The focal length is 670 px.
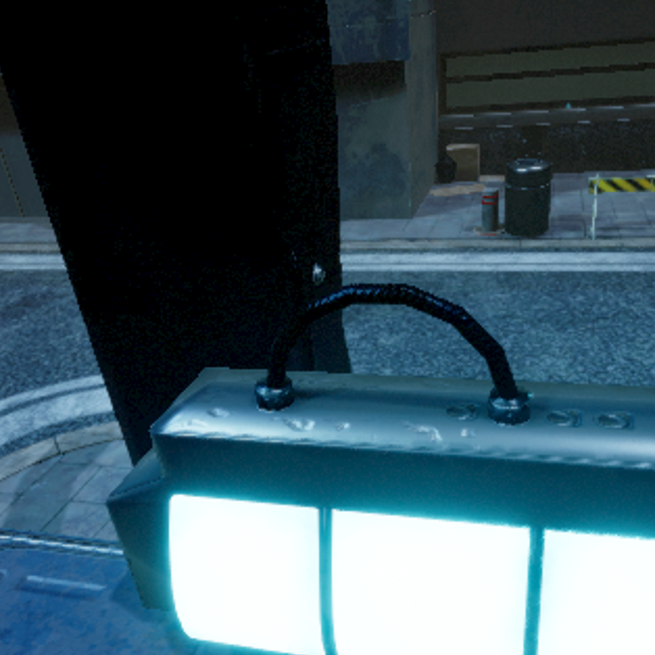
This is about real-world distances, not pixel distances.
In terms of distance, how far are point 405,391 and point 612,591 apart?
377 millimetres

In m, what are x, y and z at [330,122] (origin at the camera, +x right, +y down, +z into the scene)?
(0.01, -0.54, 1.88)

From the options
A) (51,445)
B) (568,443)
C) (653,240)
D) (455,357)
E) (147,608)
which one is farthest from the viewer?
(653,240)

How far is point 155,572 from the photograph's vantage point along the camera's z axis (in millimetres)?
1064

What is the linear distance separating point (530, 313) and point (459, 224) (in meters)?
3.23

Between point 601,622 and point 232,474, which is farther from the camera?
point 232,474

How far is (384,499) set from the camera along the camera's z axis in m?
0.86

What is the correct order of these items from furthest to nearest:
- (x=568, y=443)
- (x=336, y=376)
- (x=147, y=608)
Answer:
(x=147, y=608)
(x=336, y=376)
(x=568, y=443)

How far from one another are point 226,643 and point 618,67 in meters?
12.6

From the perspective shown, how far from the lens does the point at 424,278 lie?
26.8 feet

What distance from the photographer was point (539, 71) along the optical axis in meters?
11.9

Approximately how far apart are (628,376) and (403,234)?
470 cm

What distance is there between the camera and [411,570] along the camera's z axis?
34.1 inches

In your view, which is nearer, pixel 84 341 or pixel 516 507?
pixel 516 507

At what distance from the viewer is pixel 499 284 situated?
7721 millimetres

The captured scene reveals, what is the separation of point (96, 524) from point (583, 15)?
10625 millimetres

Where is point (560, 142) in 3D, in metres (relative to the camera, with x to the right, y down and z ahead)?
(4.04, -3.10, 11.80)

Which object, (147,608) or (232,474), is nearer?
(232,474)

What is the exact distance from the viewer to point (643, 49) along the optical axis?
11.4m

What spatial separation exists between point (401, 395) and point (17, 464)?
17.0ft

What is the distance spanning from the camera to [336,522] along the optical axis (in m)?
0.90

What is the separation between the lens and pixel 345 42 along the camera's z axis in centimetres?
939

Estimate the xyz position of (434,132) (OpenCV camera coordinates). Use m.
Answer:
(1.93, -3.33, 12.16)
